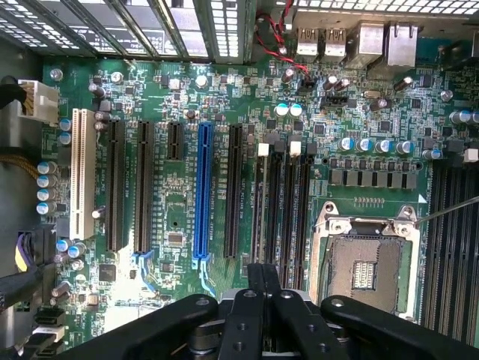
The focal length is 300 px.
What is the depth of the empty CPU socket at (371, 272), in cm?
21.8
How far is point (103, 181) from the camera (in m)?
0.20
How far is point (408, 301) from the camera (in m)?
0.21
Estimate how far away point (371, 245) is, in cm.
20.6
